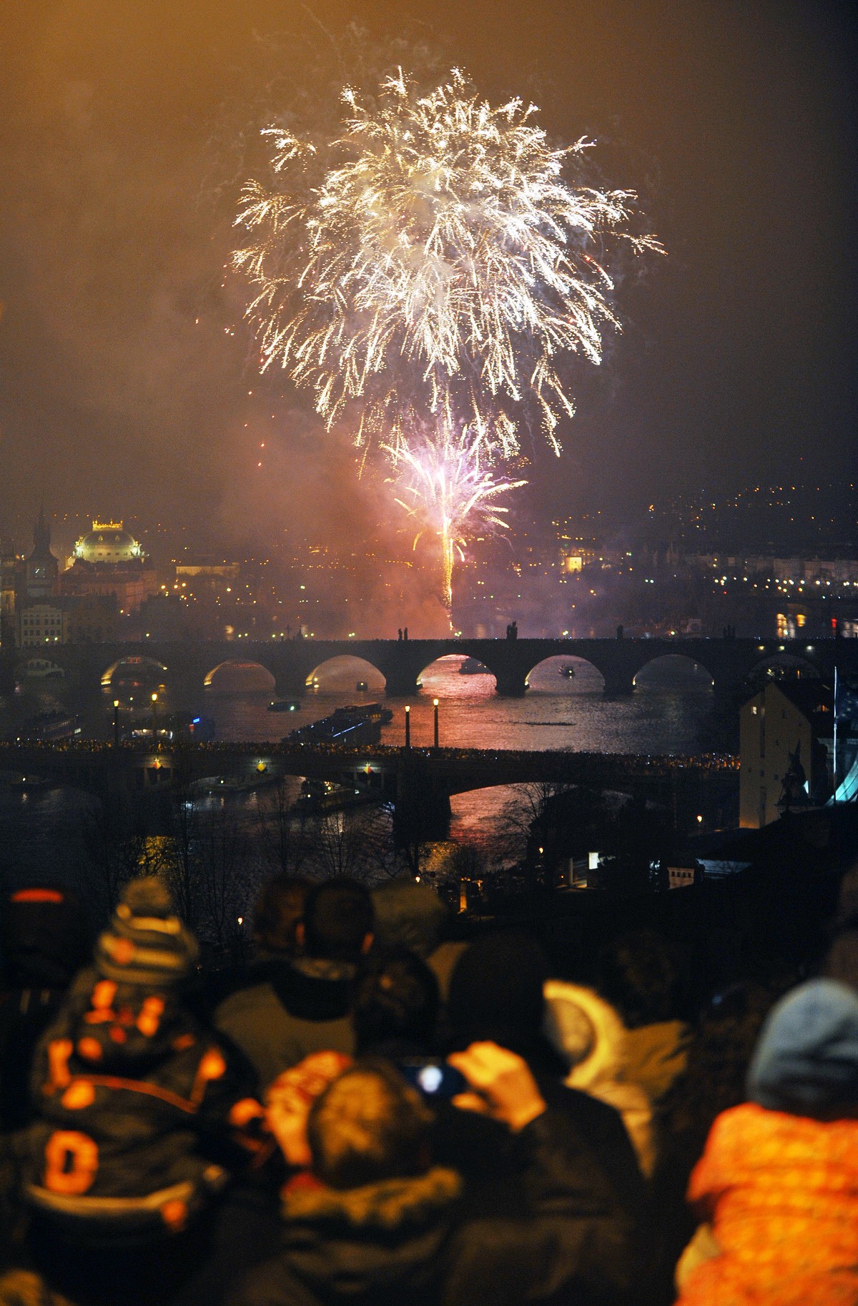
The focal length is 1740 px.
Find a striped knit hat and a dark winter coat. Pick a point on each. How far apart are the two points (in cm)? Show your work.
Striped knit hat: pixel (145, 938), depth ~ 392.6 cm
Dark winter coat: pixel (129, 1111), depth ~ 382.5 cm
Offset in the image plane ~ 36.5 cm
Depth offset = 392.6 - 382.5 = 10.1 cm
Straight-line distance = sqrt(offset in the image plane**2 + depth offset**2) = sqrt(36.5**2 + 10.1**2) = 37.9 cm
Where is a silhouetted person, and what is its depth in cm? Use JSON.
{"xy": [519, 1026], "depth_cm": 412.9}
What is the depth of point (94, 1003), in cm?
387.6
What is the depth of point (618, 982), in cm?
429.2
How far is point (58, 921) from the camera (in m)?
4.377
